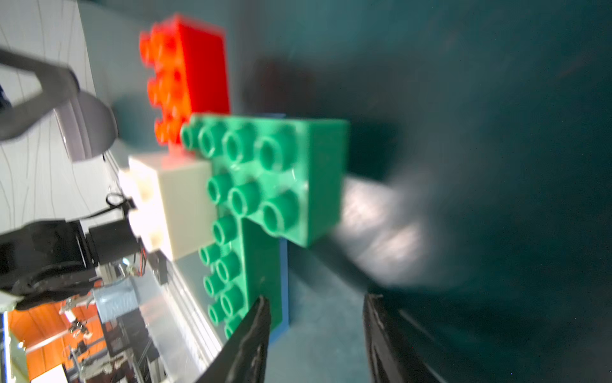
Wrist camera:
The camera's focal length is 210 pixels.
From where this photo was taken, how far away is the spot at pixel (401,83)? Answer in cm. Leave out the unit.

7.3

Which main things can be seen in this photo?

Red, green and white toy bricks, dark gripper fingers, a dark surface

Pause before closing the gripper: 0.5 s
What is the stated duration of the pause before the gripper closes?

The stated pause is 0.5 s.

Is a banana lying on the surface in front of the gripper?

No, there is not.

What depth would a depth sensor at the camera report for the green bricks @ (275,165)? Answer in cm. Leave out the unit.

6.3

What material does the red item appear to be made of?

It appears to be made of plastic.

